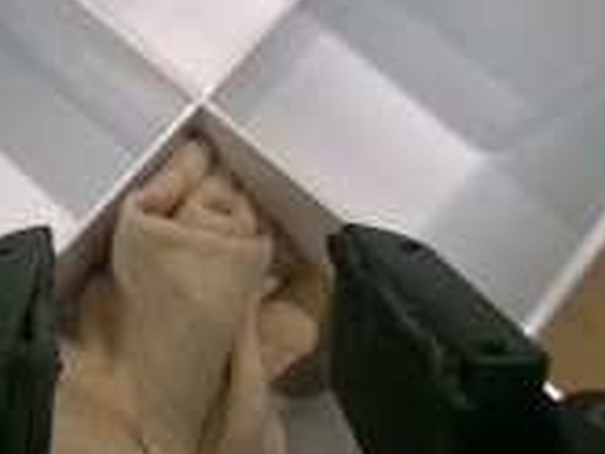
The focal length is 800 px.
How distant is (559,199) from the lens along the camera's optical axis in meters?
0.157

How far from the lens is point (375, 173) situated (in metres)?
0.206

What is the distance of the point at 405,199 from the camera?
0.677 feet

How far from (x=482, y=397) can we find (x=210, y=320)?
68 mm

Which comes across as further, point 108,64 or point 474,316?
point 108,64

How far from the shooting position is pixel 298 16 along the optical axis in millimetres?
165

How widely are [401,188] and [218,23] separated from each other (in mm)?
63

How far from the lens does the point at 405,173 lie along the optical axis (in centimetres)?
20.8

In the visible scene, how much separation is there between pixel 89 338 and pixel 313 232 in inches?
1.85

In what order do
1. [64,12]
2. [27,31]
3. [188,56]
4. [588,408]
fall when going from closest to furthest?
1. [588,408]
2. [64,12]
3. [27,31]
4. [188,56]

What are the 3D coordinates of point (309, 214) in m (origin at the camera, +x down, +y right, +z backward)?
(-0.002, 0.001, -0.149)

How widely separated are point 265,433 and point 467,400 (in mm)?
76

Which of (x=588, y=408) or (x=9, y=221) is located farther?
(x=9, y=221)

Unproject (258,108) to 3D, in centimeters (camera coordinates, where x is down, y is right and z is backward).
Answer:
(-3.0, -1.2, -20.3)

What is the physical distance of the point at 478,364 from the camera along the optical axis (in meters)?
0.071

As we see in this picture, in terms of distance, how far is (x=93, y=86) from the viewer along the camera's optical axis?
0.170 metres

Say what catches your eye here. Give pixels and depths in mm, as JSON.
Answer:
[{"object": "beige cloth", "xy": [177, 345], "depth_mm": 133}]

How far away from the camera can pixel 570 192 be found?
0.154 metres
